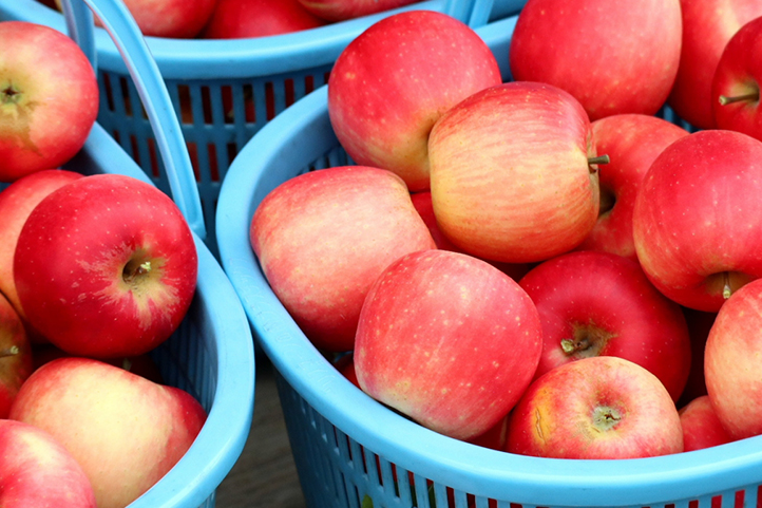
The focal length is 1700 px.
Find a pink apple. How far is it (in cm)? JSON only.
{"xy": [448, 341], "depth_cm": 69.0}
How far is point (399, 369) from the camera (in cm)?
69.2
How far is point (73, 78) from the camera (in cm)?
81.5
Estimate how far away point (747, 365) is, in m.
0.687
